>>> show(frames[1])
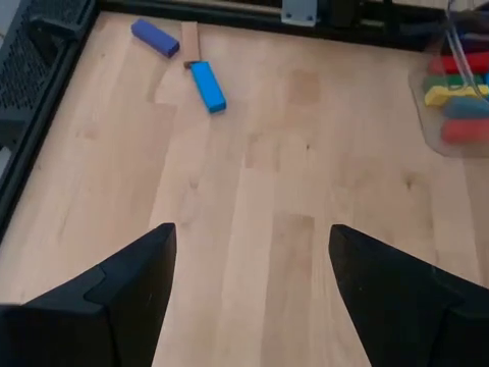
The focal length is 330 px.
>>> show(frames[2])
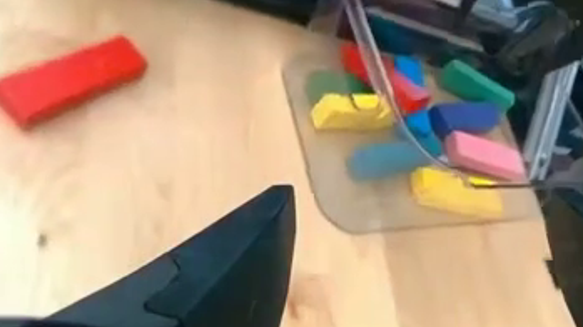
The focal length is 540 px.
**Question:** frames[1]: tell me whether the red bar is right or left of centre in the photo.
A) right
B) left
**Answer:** A

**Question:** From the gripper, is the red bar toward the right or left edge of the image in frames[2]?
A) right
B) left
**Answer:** B

